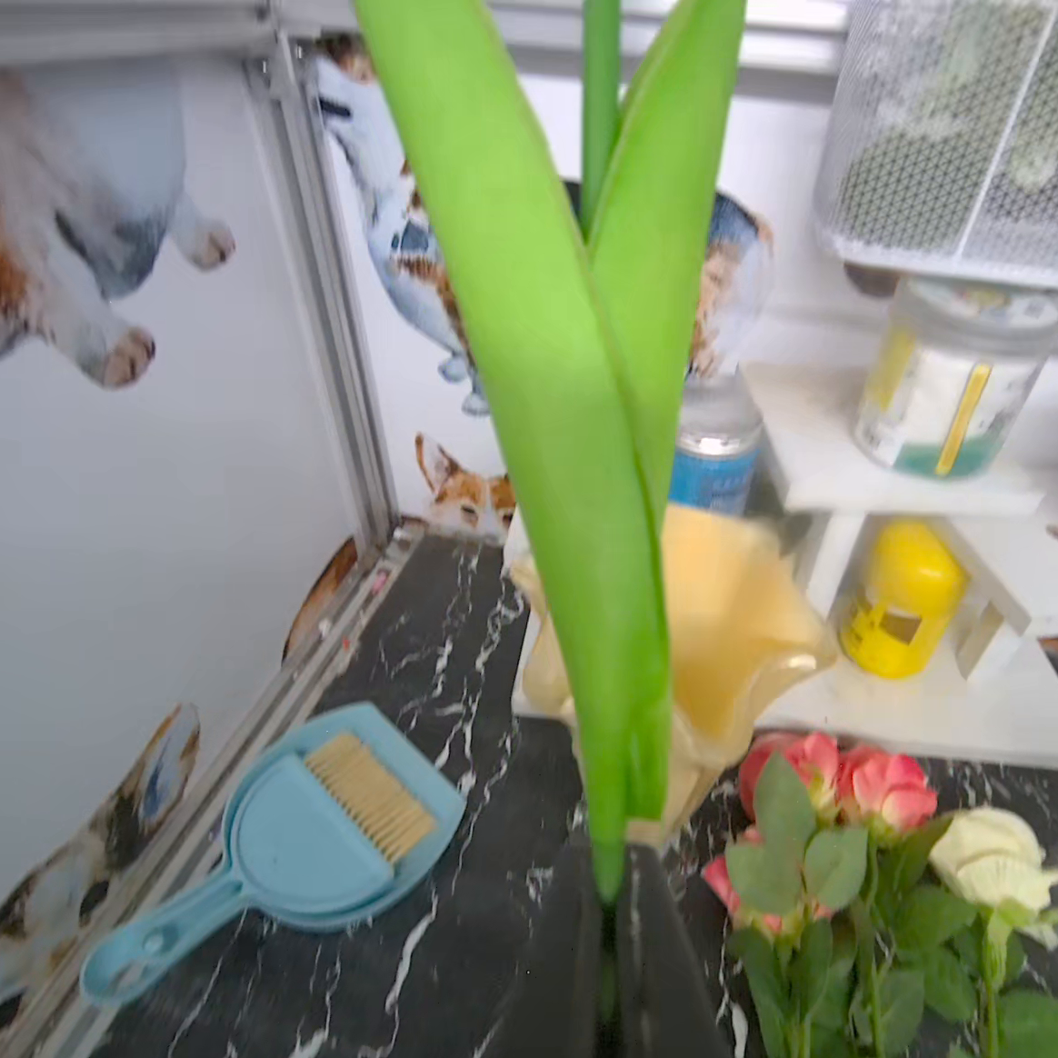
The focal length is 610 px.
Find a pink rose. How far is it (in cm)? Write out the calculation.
Pixel: (883, 789)
Opposite edges: (844, 811), (921, 767)
Apparent span = √((921 − 844)² + (811 − 767)²) = 89 px
Actual span ≈ 5.8 cm
Depth = focal length × actual span / apparent span = 610 × 5.8 / 89 = 39.8 cm
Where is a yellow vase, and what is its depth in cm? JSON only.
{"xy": [737, 593], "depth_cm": 32.1}
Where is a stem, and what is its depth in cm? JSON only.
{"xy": [592, 153], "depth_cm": 7.8}
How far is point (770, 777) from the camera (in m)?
0.40
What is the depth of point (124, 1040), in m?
0.33
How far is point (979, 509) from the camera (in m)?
0.35
